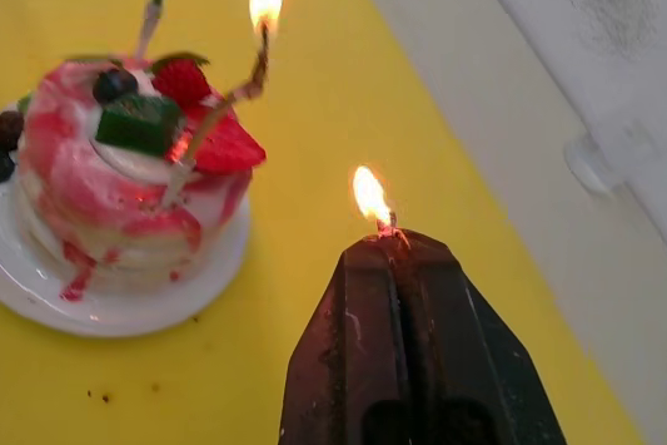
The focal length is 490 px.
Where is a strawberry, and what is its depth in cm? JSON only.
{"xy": [179, 80], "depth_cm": 17.4}
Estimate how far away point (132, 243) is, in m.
0.167
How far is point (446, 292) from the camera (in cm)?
7.2
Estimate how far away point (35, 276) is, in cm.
18.5
